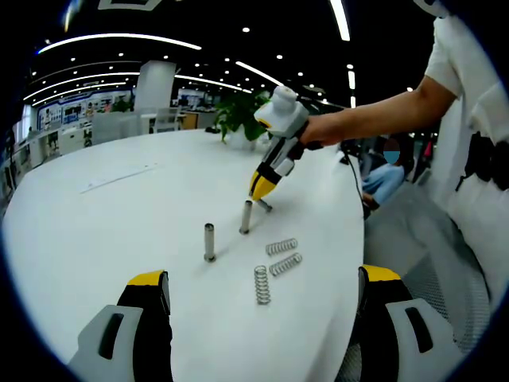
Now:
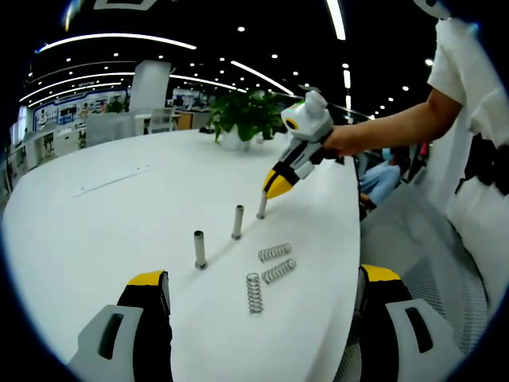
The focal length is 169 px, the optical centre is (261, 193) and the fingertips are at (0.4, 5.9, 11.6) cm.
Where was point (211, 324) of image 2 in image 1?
[219, 315]
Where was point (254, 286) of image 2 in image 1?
[262, 279]
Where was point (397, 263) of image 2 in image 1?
[399, 261]
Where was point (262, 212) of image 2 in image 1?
[269, 209]
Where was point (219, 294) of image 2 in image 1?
[227, 287]
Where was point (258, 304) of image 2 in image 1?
[265, 296]
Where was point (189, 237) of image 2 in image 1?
[198, 231]
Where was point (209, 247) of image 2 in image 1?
[218, 241]
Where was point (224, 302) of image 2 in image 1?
[232, 294]
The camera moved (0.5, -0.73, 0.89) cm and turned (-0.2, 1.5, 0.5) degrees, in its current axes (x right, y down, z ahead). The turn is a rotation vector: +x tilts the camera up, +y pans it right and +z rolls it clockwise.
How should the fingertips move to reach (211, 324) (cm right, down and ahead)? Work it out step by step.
Match in image 1: (219, 315)
Lens distortion: too large to triangulate
Estimated depth ≈ 13.5 cm
Right of the camera ≈ -5.3 cm
Down from the camera ≈ 14.0 cm
Offset = (right, down, depth) − fingertips = (-5.3, 14.0, 13.5) − (0.4, 5.9, 11.6) = (-5.7, 8.1, 1.9) cm
Between the fingers? no
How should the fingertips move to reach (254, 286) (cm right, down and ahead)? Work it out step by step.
Match in image 1: (262, 279)
Lens distortion: too large to triangulate
Estimated depth ≈ 19.3 cm
Right of the camera ≈ -0.8 cm
Down from the camera ≈ 12.0 cm
Offset = (right, down, depth) − fingertips = (-0.8, 12.0, 19.3) − (0.4, 5.9, 11.6) = (-1.2, 6.1, 7.7) cm
Between the fingers? no
